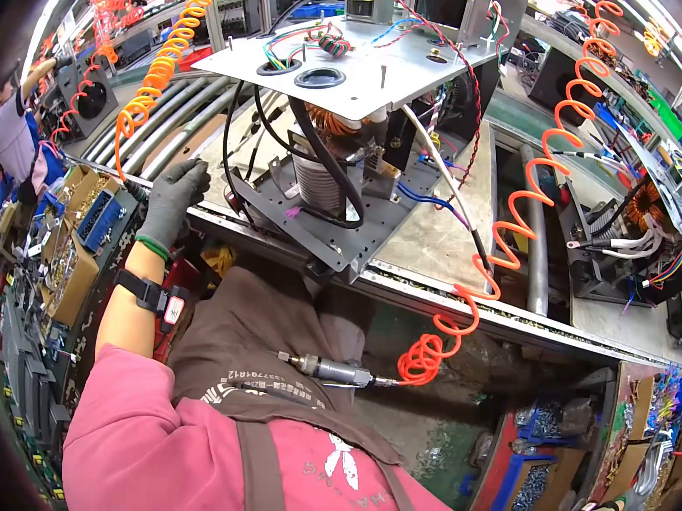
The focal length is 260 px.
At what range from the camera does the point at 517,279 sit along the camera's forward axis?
92.7cm

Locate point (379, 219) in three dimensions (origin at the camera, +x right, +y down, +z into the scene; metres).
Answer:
(0.068, -0.064, 0.460)

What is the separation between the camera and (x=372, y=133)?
0.985 ft

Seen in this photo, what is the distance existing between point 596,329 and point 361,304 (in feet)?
1.831

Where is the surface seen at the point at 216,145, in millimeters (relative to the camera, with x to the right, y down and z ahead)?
(-325, -280, 580)

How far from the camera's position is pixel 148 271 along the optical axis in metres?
0.259

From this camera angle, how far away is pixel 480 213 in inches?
18.98

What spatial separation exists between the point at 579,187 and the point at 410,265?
688mm

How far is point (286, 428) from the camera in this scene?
0.176 m

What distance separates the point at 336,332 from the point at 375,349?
0.703 m

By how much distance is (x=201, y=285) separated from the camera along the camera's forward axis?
82.1 cm

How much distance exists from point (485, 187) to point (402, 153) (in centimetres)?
29.8

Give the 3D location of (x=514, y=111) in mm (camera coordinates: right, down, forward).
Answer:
(627, -535, 700)

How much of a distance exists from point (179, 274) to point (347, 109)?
30.36 inches

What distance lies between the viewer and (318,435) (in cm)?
18.5

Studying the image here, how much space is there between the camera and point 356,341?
1.705ft

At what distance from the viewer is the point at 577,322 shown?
366 mm
